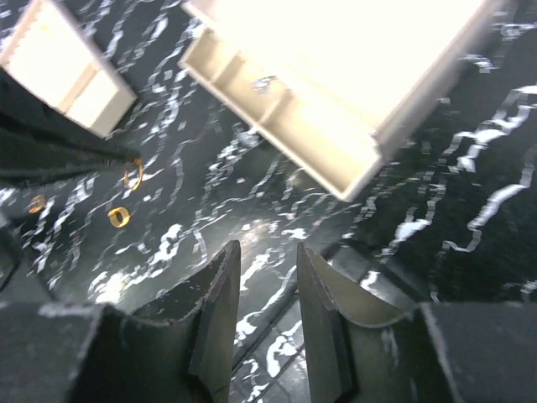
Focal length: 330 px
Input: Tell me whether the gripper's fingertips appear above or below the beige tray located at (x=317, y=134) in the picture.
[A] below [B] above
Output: A
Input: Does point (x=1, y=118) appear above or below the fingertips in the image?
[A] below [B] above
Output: B
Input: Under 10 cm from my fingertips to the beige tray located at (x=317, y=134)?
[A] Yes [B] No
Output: B
